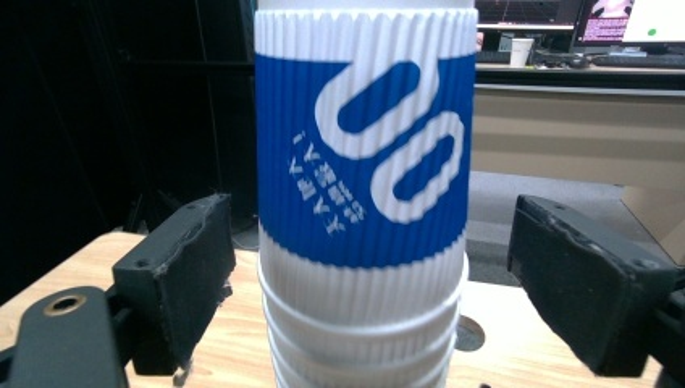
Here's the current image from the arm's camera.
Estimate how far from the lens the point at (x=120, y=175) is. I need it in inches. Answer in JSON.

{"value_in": 52.2}

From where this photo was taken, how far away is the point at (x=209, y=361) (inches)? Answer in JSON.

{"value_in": 14.2}

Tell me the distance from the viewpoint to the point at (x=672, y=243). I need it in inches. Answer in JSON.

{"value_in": 59.4}

